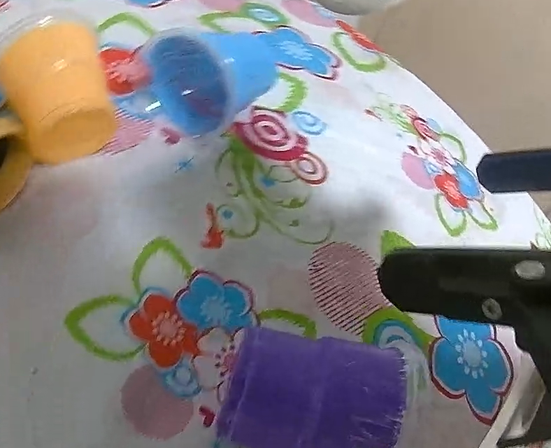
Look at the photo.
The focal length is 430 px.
Which object, the spot at x=214, y=15 or the spot at x=234, y=101, has more distance to the camera? -> spot at x=214, y=15
Which object, the spot at x=289, y=177 or the spot at x=43, y=384, has more distance to the camera? -> spot at x=289, y=177
Which object, the spot at x=425, y=169 or the spot at x=134, y=167, has more distance to the camera? -> spot at x=425, y=169
For this image, determine the depth of the spot at x=235, y=201. I need it in millimetres. Leave out the unit. -> 270
Estimate how far the spot at x=214, y=15 lies from the spot at x=43, y=384 in the physical scene. I need it in millimetres. Leave out the unit. -> 365
